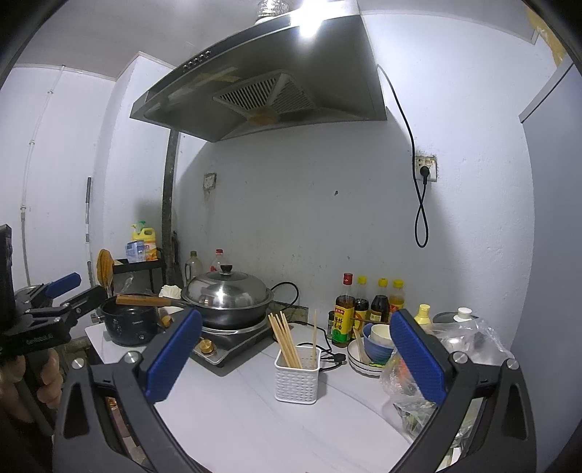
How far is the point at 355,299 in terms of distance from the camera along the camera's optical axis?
0.75m

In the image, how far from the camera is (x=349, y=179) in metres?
0.79

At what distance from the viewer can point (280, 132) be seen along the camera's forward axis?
0.91m

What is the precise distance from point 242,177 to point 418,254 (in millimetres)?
832

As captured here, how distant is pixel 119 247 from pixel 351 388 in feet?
4.47

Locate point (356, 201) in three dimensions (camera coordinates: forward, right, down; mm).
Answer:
(789, 226, -154)

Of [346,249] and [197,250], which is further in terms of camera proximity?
[197,250]

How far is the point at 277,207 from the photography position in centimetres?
94.1

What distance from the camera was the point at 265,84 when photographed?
0.61 m

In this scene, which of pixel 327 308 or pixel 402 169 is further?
pixel 327 308

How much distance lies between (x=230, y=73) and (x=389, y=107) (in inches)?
23.20

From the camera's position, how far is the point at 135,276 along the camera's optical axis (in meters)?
1.14

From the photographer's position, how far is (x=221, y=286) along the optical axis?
66.5 cm

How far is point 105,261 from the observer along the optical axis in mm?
826

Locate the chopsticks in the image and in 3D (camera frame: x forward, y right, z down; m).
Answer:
[286, 340], at (0.523, -0.021, 0.243)

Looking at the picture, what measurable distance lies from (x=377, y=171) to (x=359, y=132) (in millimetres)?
175

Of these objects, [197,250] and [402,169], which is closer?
[402,169]

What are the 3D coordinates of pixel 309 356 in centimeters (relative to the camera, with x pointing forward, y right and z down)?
(52.0, 3.8, 28.9)
